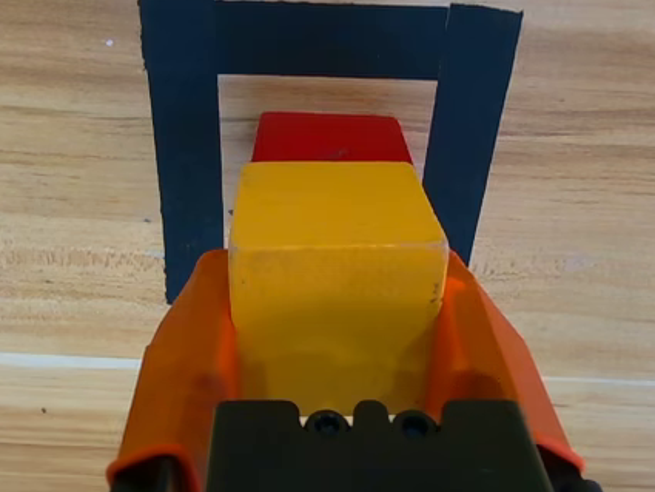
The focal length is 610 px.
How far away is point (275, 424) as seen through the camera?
80 mm

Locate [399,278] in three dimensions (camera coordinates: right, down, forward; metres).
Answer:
(0.013, 0.006, 0.112)

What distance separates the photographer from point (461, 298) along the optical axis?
4.70 inches

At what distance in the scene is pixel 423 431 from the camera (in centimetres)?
8.3

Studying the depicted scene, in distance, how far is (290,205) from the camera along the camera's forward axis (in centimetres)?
12.0

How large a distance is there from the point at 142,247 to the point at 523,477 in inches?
6.05

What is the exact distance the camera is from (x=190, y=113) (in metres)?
0.174

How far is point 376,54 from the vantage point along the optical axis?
0.166 m

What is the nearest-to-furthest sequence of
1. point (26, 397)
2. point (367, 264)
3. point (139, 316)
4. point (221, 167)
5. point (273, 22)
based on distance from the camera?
1. point (367, 264)
2. point (273, 22)
3. point (221, 167)
4. point (139, 316)
5. point (26, 397)

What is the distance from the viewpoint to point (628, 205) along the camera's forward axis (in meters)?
0.193

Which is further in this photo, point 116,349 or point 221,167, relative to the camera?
point 116,349

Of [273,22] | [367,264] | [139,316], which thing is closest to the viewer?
[367,264]

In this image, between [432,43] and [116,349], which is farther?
[116,349]

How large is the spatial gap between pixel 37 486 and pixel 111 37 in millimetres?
206

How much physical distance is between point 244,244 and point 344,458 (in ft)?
0.151

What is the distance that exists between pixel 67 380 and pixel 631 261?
208 mm

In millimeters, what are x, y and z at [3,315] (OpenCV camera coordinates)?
(-117, 25, 213)

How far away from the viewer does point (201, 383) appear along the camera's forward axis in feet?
0.328

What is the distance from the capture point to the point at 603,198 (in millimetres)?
191

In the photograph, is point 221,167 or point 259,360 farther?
point 221,167

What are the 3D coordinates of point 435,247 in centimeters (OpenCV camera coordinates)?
(1.9, 0.0, 10.9)

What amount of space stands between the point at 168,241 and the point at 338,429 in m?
0.130

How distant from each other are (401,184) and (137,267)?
4.38 inches
